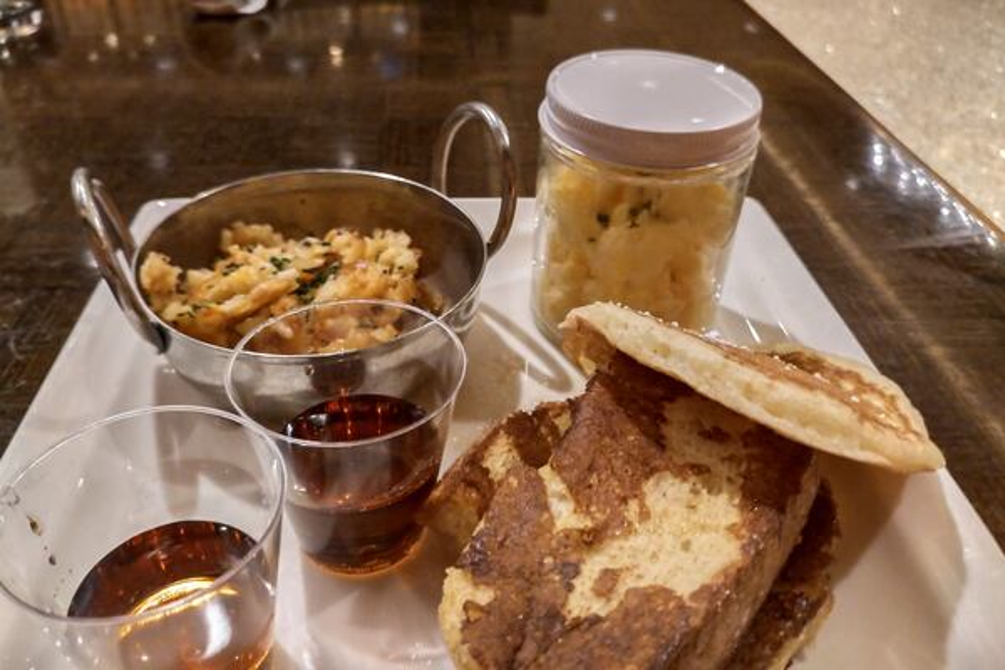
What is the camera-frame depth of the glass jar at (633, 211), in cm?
28.0
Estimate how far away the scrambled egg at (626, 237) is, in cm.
28.6
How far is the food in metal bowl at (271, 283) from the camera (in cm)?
28.1
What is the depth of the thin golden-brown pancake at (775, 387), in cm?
21.7
